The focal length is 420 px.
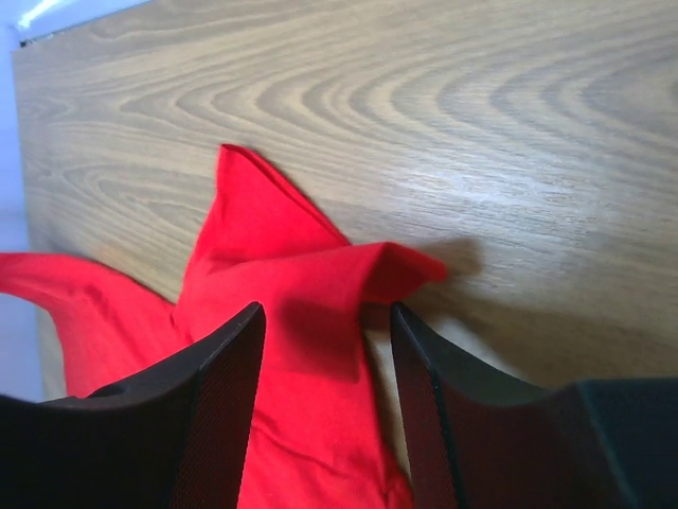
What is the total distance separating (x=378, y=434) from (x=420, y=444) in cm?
8.5

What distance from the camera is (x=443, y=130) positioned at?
0.476 ft

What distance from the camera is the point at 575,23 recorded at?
0.374 ft

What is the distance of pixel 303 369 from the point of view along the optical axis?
0.186m

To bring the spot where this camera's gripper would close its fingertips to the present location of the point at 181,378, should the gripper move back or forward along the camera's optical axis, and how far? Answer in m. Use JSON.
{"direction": "back", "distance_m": 0.066}

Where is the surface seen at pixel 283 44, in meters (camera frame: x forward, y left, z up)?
(0.196, 0.028, 0.101)

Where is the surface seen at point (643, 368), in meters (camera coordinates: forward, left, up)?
(0.112, -0.082, -0.030)

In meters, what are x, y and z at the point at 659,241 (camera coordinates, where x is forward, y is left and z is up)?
(0.107, -0.082, 0.004)

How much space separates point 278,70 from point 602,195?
153 mm

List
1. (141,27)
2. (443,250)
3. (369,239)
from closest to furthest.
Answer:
(443,250)
(369,239)
(141,27)

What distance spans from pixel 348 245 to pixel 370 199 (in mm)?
23

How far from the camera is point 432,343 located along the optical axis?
104mm

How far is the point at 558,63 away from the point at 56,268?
20.29 inches

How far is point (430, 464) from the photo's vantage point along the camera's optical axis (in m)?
0.087

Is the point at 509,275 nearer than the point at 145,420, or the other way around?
the point at 145,420

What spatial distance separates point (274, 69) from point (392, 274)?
123 millimetres

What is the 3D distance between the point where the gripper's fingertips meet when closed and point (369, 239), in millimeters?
41

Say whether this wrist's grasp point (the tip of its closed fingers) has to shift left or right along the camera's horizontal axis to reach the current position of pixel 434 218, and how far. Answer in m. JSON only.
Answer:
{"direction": "right", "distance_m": 0.040}

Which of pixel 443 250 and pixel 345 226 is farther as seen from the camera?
pixel 345 226

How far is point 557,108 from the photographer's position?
0.392 feet

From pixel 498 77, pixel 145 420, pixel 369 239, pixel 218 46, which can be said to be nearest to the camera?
pixel 145 420

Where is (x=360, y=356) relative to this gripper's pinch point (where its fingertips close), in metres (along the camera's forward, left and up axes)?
(0.027, -0.014, -0.023)

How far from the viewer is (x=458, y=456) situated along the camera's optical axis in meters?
0.065

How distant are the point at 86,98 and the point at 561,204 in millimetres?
433

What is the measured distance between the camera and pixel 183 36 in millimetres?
258

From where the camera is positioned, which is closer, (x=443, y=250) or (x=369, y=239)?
(x=443, y=250)

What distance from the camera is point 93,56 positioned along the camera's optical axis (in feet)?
1.205
